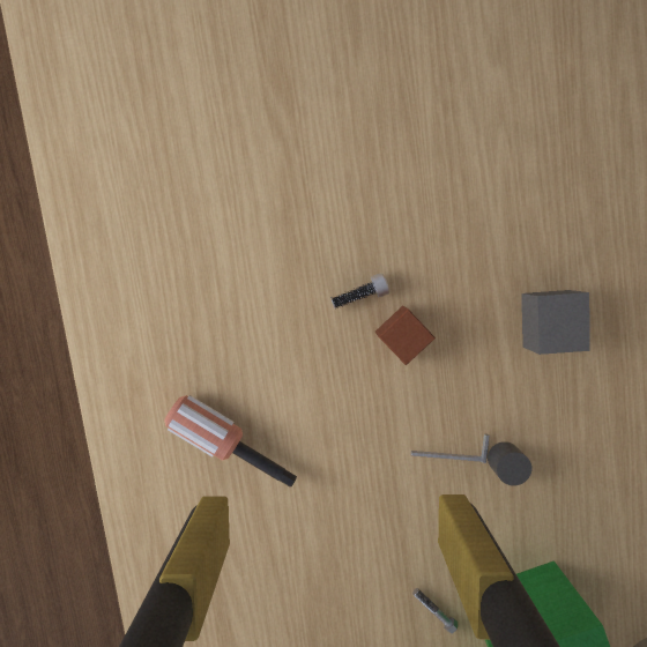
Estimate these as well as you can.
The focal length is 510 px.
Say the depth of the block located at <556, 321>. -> approximately 32.6 centimeters
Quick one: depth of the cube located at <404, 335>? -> approximately 32.9 centimeters
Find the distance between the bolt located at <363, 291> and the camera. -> approximately 34.1 centimeters
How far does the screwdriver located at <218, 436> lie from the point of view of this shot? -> approximately 34.0 centimeters
